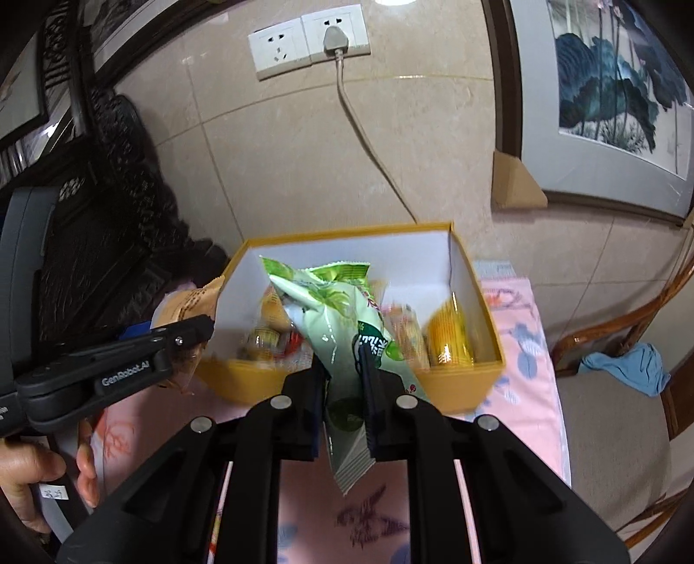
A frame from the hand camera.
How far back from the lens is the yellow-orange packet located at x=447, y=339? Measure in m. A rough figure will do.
Approx. 0.27 m.
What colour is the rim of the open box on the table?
The rim of the box is yellow.
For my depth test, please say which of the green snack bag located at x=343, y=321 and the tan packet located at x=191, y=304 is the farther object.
The tan packet.
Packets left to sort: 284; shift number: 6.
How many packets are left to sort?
There are 284 packets left to sort.
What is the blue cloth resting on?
The blue cloth is resting on the seat of the chair.
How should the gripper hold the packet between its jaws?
Gently, without crushing the contents.
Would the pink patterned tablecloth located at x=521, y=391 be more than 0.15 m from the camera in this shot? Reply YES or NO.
YES.
